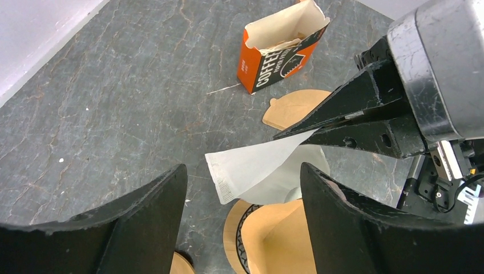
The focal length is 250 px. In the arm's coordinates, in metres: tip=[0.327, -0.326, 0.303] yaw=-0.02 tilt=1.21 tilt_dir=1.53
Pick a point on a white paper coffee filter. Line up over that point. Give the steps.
White paper coffee filter: pixel (257, 168)
Where the gripper would land: (233, 203)
Offset right in the image: about 0.013 m
Offset up in the image: about 0.008 m
Image right, in the arm's axes = (cos(yaw), sin(yaw)) = (cos(-0.02), sin(-0.02)) = (1.000, -0.020)
Image up, in the arm's axes = (-sin(yaw), cos(yaw)) = (0.020, 1.000)
Move = offset right * image right + offset up * image up = 0.013 * (1.000, -0.020) + 0.008 * (0.020, 1.000) = (0.013, 0.008) m
Target = tip + move = (0.327, -0.326) + (0.013, 0.008) = (0.340, -0.318) m
Length of the move = sqrt(0.013^2 + 0.008^2) = 0.015 m
Already lined up (within 0.02 m)? 0.015 < 0.02, so yes
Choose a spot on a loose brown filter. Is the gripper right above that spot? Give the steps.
Loose brown filter: pixel (291, 108)
Where the gripper would land: (233, 203)
Offset right in the image: about 0.110 m
Offset up in the image: about 0.178 m
Image right, in the arm's axes = (cos(yaw), sin(yaw)) = (cos(-0.02), sin(-0.02)) = (1.000, -0.020)
Image up, in the arm's axes = (-sin(yaw), cos(yaw)) = (0.020, 1.000)
Move = offset right * image right + offset up * image up = 0.110 * (1.000, -0.020) + 0.178 * (0.020, 1.000) = (0.114, 0.176) m
Target = tip + move = (0.327, -0.326) + (0.114, 0.176) = (0.441, -0.150) m
Length of the move = sqrt(0.114^2 + 0.176^2) = 0.210 m
Lined up (within 0.02 m)? 0.210 >= 0.02, so no
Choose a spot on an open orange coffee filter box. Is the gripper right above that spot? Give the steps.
Open orange coffee filter box: pixel (279, 51)
Where the gripper would land: (233, 203)
Offset right in the image: about 0.067 m
Offset up in the image: about 0.215 m
Image right, in the arm's axes = (cos(yaw), sin(yaw)) = (cos(-0.02), sin(-0.02)) = (1.000, -0.020)
Image up, in the arm's axes = (-sin(yaw), cos(yaw)) = (0.020, 1.000)
Move = offset right * image right + offset up * image up = 0.067 * (1.000, -0.020) + 0.215 * (0.020, 1.000) = (0.071, 0.214) m
Target = tip + move = (0.327, -0.326) + (0.071, 0.214) = (0.398, -0.112) m
Length of the move = sqrt(0.071^2 + 0.214^2) = 0.225 m
Lined up (within 0.02 m)? 0.225 >= 0.02, so no
